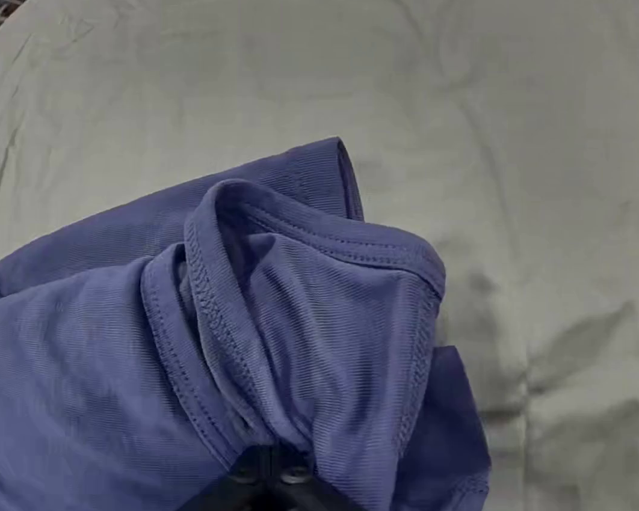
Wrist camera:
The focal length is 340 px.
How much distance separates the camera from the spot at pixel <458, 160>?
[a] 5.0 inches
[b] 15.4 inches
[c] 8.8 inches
a

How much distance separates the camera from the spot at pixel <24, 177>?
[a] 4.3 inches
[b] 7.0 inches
b

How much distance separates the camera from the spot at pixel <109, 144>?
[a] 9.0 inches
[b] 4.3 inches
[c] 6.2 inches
c

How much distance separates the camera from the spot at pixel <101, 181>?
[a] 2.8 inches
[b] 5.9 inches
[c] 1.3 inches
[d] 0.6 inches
b

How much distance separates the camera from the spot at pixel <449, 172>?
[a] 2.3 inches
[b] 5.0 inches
b

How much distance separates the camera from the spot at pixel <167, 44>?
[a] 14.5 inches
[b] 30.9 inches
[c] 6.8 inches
c

